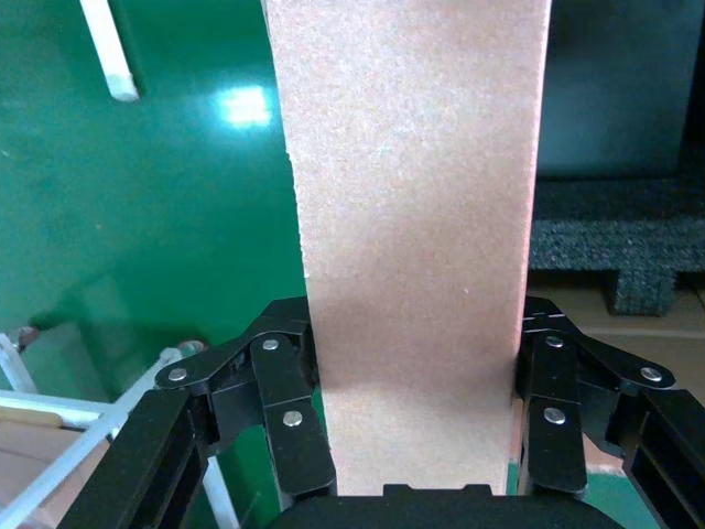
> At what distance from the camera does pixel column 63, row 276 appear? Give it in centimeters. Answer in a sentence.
The z-distance from the camera to pixel column 63, row 276 is 139.8 cm.
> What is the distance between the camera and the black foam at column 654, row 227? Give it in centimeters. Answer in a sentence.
The camera is separated from the black foam at column 654, row 227 by 33.8 cm.
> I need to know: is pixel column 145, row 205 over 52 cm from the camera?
Yep.
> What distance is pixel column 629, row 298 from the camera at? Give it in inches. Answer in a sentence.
From the viewpoint of this photo, pixel column 629, row 298 is 14.6 in away.
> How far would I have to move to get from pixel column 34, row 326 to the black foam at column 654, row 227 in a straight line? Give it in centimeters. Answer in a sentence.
Taking depth into account, pixel column 34, row 326 and the black foam at column 654, row 227 are 178.6 cm apart.
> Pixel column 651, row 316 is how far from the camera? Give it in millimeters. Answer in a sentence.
Pixel column 651, row 316 has a depth from the camera of 375 mm.
